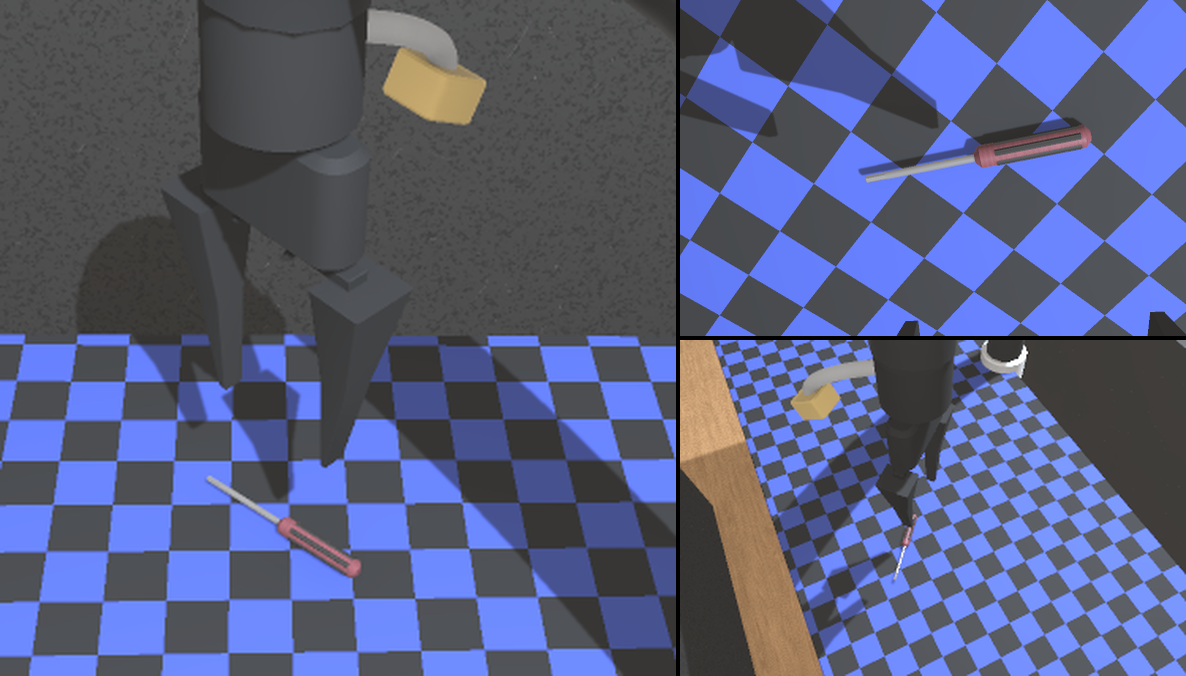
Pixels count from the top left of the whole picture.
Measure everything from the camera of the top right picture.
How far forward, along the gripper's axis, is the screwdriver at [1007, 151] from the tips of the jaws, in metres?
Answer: Roughly 0.105 m ahead of the tips.
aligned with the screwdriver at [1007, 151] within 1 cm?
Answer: No
